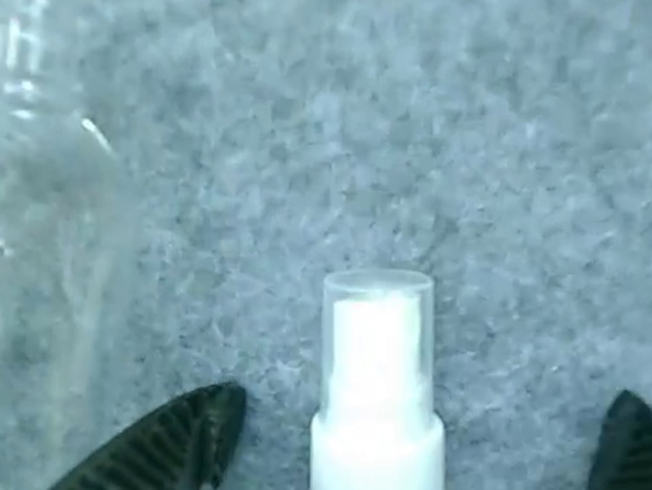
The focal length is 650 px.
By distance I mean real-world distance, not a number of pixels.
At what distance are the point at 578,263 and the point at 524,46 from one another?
0.037m

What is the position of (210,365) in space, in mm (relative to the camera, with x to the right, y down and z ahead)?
(-20, 21, 113)

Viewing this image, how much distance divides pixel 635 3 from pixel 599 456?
0.230ft

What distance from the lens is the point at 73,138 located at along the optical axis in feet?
0.341

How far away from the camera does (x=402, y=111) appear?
10.6 centimetres

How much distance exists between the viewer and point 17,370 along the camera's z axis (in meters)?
0.112

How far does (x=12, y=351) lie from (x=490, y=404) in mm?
85

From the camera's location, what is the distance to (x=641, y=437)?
0.102m

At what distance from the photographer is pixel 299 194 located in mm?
108

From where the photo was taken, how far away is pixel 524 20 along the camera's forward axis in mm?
104

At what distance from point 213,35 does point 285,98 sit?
1.5 cm

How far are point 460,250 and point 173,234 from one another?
49 mm

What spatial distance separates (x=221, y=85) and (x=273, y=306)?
0.038 meters

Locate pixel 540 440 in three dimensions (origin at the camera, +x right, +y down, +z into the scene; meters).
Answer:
(0.039, 0.036, 0.120)

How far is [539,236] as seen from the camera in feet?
0.365

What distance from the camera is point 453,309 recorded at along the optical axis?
113 millimetres

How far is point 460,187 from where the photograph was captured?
4.28 inches

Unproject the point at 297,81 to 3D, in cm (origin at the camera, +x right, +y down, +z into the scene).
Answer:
(-0.4, -2.6, 10.4)
